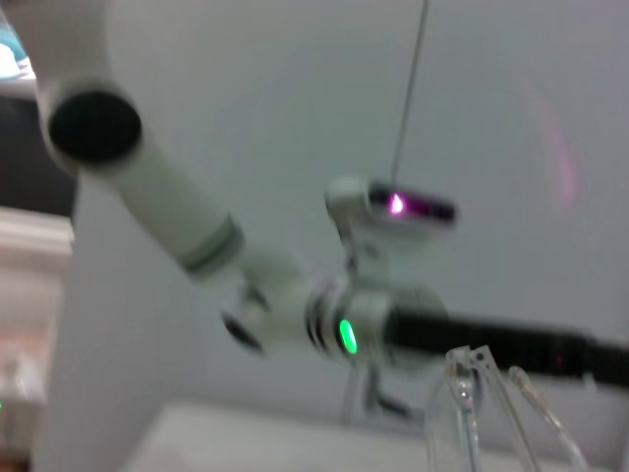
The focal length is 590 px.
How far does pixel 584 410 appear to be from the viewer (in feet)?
2.534

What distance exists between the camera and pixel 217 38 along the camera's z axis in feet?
2.347

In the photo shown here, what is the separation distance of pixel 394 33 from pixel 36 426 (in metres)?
1.839

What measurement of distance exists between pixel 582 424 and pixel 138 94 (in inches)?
27.24

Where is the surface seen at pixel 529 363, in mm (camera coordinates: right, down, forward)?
(128, 77, 368)

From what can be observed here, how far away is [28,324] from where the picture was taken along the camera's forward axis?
3.675 m

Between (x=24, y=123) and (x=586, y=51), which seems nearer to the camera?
(x=586, y=51)

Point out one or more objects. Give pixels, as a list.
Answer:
- clear glasses (472, 403)

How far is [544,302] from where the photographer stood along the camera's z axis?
75.9 cm

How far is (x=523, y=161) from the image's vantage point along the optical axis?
74.2 centimetres

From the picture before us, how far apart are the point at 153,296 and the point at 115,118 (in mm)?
414

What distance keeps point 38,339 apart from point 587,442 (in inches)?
131.98

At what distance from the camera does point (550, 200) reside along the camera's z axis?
0.748m

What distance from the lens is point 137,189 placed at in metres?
0.377

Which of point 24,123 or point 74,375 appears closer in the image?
point 74,375

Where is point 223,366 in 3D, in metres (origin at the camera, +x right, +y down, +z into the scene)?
(-0.122, 0.160, 0.747)

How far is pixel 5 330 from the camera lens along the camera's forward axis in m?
3.533
